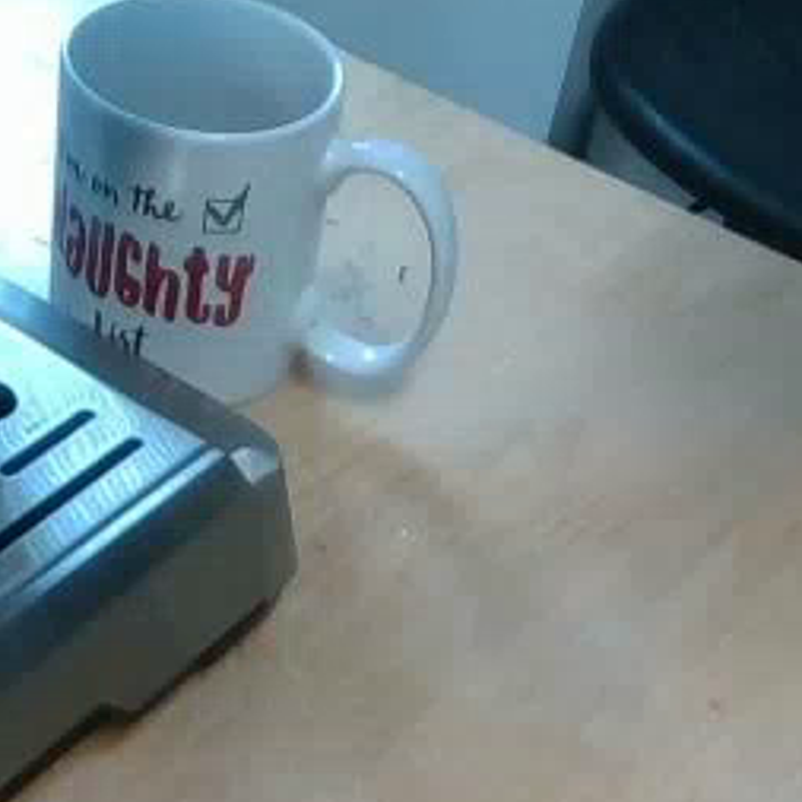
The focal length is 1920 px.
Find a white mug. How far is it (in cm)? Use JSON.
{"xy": [198, 160], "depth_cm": 51.5}
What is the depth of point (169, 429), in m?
0.486
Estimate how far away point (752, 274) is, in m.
0.666
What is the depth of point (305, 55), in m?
0.564
